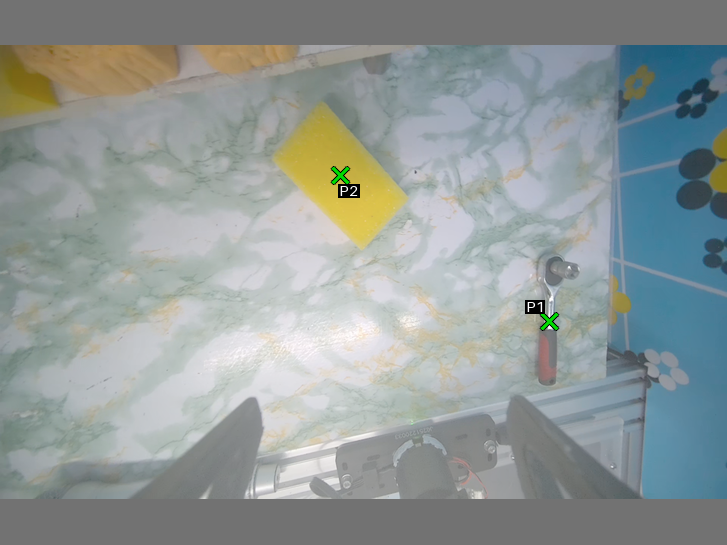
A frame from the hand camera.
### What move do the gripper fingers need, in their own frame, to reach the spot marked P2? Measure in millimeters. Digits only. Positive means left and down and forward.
(37, -51, 185)

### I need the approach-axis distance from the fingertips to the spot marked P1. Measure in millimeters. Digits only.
176

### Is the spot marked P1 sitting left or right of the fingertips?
right

